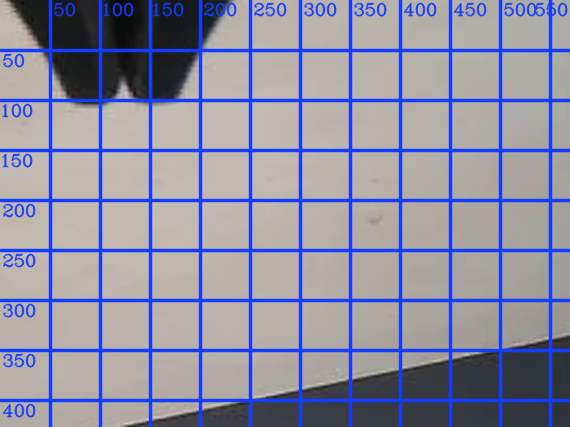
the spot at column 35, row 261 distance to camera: 505 mm
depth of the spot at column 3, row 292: 523 mm
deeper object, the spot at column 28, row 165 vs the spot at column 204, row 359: The spot at column 204, row 359
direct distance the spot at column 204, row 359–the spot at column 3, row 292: 154 mm
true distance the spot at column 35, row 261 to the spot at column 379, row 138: 178 mm
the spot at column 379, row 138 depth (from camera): 480 mm
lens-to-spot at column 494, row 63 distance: 455 mm
